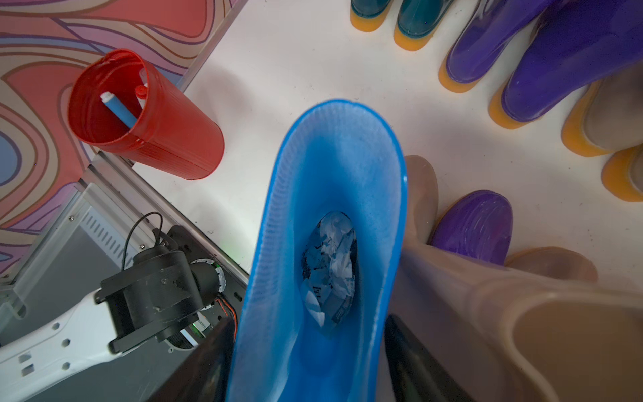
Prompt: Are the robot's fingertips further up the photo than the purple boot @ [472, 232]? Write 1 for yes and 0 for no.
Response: 0.

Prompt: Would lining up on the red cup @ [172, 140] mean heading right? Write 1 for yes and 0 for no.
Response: 0

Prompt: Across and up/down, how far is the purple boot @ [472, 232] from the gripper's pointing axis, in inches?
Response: 7.5in to the right, 2.4in down.

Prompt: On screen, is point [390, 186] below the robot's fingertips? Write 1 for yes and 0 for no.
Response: 0.

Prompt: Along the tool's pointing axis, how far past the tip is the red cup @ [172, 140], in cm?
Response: 21.7cm.

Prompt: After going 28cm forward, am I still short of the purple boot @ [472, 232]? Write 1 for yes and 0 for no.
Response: 0

